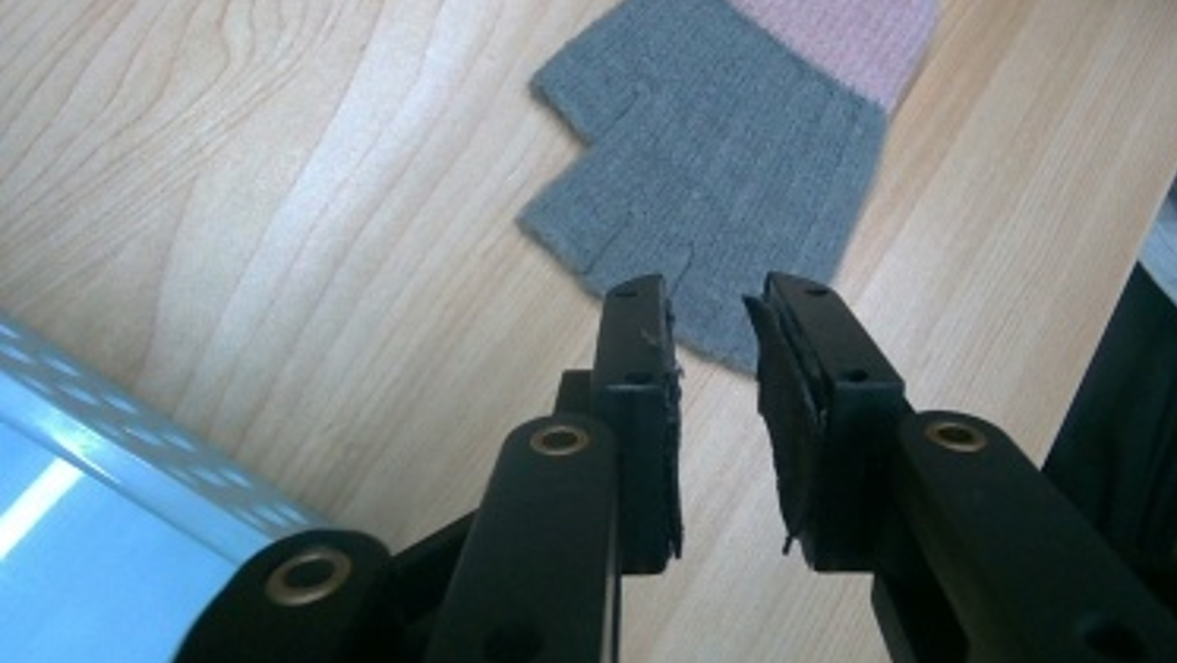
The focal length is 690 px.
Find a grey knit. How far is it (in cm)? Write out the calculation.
Pixel: (708, 197)
Endpoints: (547, 66), (835, 270)
Size in the image = √((835 - 547)² + (270 - 66)²) = 353 px
Real size ≈ 11.0 cm
Depth = focal length · real size / size in the image = 690 · 11.0 / 353 = 21.5 cm
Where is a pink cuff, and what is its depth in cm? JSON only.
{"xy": [853, 17], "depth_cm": 24.0}
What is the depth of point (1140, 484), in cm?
24.5
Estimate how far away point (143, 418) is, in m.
0.155
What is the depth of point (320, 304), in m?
0.186
